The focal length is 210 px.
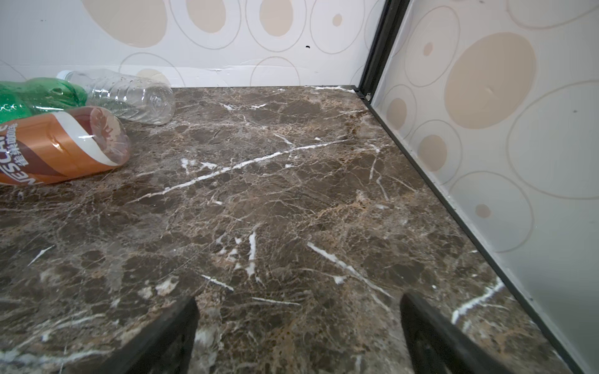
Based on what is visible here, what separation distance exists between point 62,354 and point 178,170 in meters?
0.162

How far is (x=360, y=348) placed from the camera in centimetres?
15.8

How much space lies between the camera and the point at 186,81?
1.282ft

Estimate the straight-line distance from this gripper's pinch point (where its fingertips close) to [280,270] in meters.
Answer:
0.097

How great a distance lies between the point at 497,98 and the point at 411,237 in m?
0.197

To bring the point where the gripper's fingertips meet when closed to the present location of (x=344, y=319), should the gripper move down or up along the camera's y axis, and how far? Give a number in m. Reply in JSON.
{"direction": "down", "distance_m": 0.052}

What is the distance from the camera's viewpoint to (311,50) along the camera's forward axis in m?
0.407

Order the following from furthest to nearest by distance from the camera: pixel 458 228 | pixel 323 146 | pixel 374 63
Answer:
pixel 374 63 → pixel 323 146 → pixel 458 228

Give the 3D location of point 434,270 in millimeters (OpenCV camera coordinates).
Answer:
(132, 78, 204)

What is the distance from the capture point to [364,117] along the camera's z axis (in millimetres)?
360

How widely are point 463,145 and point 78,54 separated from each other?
1.972 ft

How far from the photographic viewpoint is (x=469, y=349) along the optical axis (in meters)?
0.060

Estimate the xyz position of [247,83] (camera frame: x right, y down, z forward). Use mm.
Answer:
(-103, -189, 419)

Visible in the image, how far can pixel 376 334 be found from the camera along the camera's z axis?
165 mm

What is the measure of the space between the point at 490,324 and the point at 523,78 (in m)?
0.244

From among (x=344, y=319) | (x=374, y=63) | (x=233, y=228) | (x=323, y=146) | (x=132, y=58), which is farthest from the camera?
(x=374, y=63)

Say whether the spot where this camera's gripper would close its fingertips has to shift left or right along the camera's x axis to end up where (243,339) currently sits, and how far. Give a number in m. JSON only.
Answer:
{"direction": "left", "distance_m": 0.040}

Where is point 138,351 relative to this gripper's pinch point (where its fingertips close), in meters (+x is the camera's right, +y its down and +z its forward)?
(-0.050, -0.001, -0.028)

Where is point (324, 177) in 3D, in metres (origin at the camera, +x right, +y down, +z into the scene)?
(0.032, -0.008, 0.264)

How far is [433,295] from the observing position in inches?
7.42

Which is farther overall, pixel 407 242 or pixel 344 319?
pixel 407 242

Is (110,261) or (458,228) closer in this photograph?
(110,261)

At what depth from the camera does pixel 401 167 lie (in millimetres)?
291

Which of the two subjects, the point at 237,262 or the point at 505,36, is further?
the point at 505,36

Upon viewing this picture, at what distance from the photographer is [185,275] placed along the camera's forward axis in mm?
176

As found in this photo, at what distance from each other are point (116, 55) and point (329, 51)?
0.372 m

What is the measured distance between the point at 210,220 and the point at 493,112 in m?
0.356
